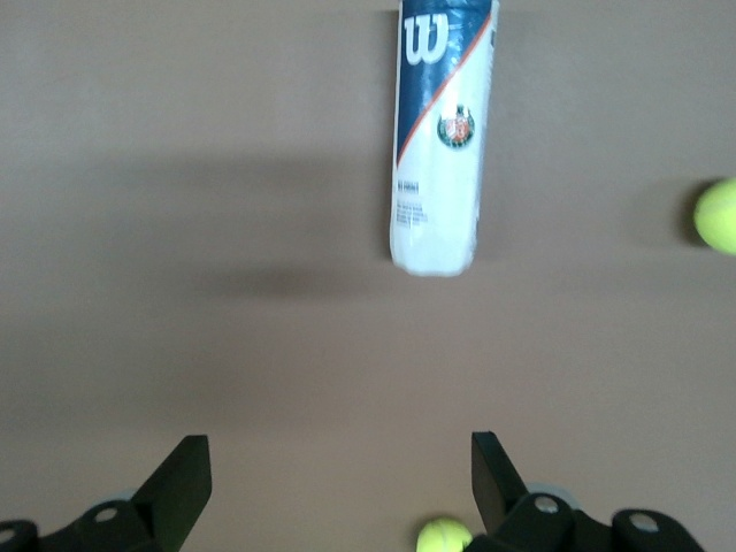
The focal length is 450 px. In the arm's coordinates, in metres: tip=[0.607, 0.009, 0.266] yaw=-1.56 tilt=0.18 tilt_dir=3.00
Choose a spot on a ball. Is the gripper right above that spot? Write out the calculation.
Ball: at (714, 217)
Where the gripper would land: (363, 257)
Error right in the image ~ 0.301 m
Error up in the image ~ 0.042 m
Image right, in the arm's axes = (cos(yaw), sin(yaw)) = (cos(-1.56), sin(-1.56)) = (0.011, -1.000)
Image up, in the arm's axes = (-sin(yaw), cos(yaw)) = (1.000, 0.011)
Move = error right * image right + error up * image up = 0.301 * (0.011, -1.000) + 0.042 * (1.000, 0.011) = (0.045, -0.301) m
Goal = tip + move = (0.607, 0.009) + (0.045, -0.301) = (0.652, -0.292) m
Distance to move = sqrt(0.045**2 + (-0.301)**2) = 0.304 m
Lined up (within 0.02 m)? 0.304 >= 0.02, so no
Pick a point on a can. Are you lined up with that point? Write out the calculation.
Can: at (445, 35)
Where the gripper would land: (363, 257)
Error right in the image ~ 0.060 m
Error up in the image ~ 0.174 m
Image right, in the arm's axes = (cos(yaw), sin(yaw)) = (cos(-1.56), sin(-1.56)) = (0.011, -1.000)
Image up, in the arm's axes = (-sin(yaw), cos(yaw)) = (1.000, 0.011)
Move = error right * image right + error up * image up = 0.060 * (0.011, -1.000) + 0.174 * (1.000, 0.011) = (0.175, -0.058) m
Goal = tip + move = (0.607, 0.009) + (0.175, -0.058) = (0.782, -0.049) m
Distance to move = sqrt(0.175**2 + (-0.058)**2) = 0.184 m
Lined up (within 0.02 m)? 0.184 >= 0.02, so no
